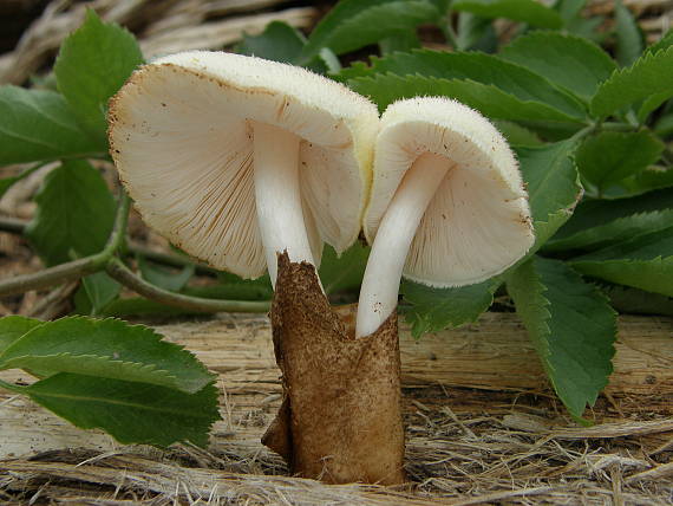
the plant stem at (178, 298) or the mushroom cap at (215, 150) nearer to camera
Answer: the mushroom cap
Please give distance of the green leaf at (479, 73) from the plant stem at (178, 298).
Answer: They're about 15.0 cm apart.
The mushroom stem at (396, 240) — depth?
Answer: It's about 32.9 cm away.
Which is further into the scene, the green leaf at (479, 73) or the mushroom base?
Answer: The green leaf lies farther out.
